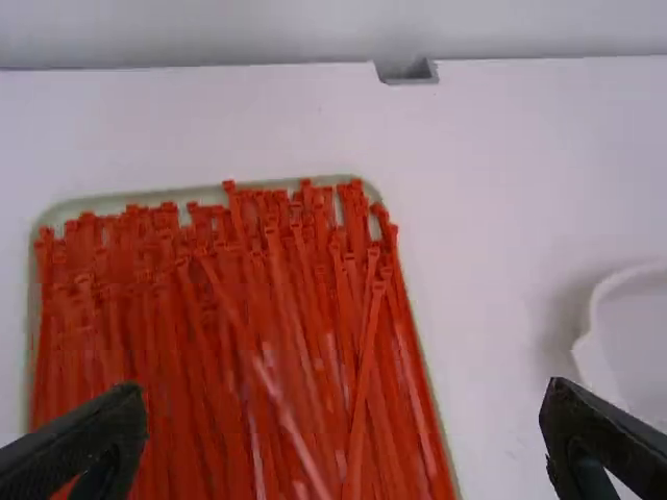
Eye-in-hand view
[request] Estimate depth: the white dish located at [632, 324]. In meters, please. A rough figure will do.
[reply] 0.36
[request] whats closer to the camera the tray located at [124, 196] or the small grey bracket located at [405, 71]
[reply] tray
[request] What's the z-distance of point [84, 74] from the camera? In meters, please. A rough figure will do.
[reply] 0.35
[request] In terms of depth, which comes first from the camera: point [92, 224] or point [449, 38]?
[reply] point [92, 224]
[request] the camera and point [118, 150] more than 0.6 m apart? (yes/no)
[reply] no
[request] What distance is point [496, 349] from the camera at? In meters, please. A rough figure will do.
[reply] 0.33
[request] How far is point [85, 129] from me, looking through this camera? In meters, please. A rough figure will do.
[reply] 0.33
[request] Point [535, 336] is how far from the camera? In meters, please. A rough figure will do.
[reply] 0.34
